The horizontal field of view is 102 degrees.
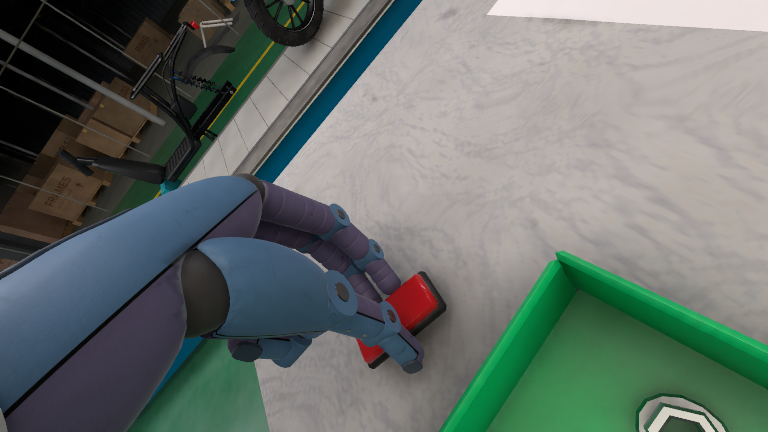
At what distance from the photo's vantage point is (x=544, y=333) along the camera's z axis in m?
0.138

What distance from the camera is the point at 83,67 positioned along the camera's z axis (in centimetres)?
1491.3

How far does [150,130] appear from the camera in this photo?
5.614 metres

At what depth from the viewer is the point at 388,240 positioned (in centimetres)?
22.9

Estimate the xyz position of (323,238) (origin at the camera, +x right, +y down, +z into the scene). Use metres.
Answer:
(-0.034, 0.013, 0.175)

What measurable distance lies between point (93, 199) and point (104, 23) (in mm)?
14214

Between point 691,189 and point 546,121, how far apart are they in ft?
0.262

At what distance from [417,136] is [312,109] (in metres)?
1.233

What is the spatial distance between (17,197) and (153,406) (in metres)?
7.151

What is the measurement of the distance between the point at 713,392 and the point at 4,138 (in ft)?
78.339

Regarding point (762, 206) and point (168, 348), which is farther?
point (762, 206)

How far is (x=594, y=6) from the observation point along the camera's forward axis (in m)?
0.204

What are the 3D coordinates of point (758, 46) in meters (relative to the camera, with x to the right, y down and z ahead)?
(0.173, -0.078, 0.144)

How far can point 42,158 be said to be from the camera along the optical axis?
7120 millimetres

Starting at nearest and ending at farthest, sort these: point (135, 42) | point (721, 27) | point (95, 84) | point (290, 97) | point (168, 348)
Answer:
point (168, 348)
point (721, 27)
point (290, 97)
point (95, 84)
point (135, 42)

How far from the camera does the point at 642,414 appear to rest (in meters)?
0.115

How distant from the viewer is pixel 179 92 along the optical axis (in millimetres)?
5418

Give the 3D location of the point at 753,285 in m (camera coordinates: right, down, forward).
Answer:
(0.138, 0.026, 0.117)

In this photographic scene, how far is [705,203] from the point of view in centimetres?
13.4

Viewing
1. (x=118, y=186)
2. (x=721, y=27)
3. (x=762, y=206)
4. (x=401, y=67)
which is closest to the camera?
(x=762, y=206)

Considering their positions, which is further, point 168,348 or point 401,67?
point 401,67

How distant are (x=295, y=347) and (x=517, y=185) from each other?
14.9cm
